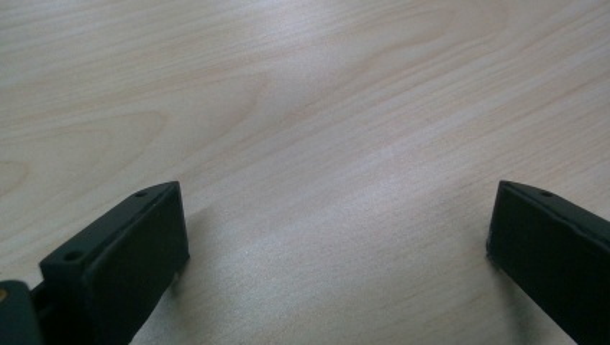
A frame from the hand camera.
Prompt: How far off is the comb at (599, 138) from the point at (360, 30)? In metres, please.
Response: The camera can't see the comb from here.

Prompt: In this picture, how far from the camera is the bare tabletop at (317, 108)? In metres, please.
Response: Somewhere near 0.164 m.

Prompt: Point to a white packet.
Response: I can't see the white packet here.

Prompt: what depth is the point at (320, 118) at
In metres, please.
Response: 0.161 m, roughly.

